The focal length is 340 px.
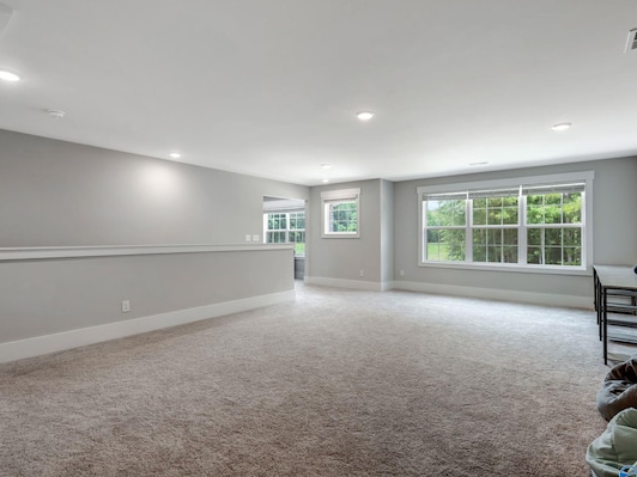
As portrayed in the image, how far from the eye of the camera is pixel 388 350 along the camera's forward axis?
134 inches

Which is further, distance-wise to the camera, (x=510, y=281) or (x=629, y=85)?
(x=510, y=281)

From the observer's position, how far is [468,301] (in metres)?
5.93

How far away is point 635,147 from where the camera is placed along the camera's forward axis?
469 cm

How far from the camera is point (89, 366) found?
9.60 ft

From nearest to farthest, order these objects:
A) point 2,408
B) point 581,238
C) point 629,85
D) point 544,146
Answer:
point 2,408 < point 629,85 < point 544,146 < point 581,238

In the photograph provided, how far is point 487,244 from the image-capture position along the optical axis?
6461 millimetres

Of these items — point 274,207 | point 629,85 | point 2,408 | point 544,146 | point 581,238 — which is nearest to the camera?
point 2,408

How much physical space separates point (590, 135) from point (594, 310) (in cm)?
280

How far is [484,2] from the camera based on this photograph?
1.77 meters

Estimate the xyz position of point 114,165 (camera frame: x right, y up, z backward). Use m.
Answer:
(-2.88, 1.03, -4.69)

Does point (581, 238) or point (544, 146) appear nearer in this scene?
point (544, 146)

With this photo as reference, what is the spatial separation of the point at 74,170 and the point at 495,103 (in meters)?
4.91

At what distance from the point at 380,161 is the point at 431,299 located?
8.60 ft

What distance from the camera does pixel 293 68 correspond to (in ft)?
8.07

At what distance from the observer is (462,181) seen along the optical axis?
6.63 meters

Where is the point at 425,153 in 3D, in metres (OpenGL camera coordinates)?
(1.56, 1.25, -5.03)

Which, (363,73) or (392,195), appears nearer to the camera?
(363,73)

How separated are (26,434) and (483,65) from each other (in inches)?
147

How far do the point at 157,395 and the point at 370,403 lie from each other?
152 cm

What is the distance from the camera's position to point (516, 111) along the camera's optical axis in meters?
3.36

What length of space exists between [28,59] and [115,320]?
8.65 feet

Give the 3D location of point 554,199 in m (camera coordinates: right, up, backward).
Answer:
(3.94, 0.66, -5.80)
